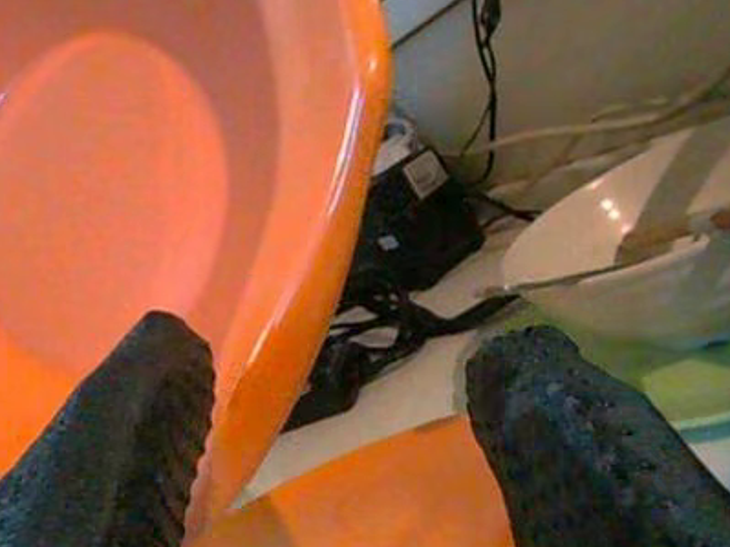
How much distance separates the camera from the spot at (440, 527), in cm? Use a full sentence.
The spot at (440, 527) has a depth from the camera of 30.3 cm.
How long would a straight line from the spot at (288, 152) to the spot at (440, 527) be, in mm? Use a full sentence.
The spot at (440, 527) lies at a distance from the spot at (288, 152) of about 230 mm.
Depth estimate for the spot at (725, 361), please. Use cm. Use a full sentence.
The distance between the lens and the spot at (725, 361) is 30.7 cm.
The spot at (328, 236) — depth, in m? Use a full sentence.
From the viewpoint of this photo, the spot at (328, 236) is 0.102 m away.
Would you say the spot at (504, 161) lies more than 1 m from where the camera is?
Nope.
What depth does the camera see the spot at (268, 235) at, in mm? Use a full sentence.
Measured from the camera, the spot at (268, 235) is 113 mm away.
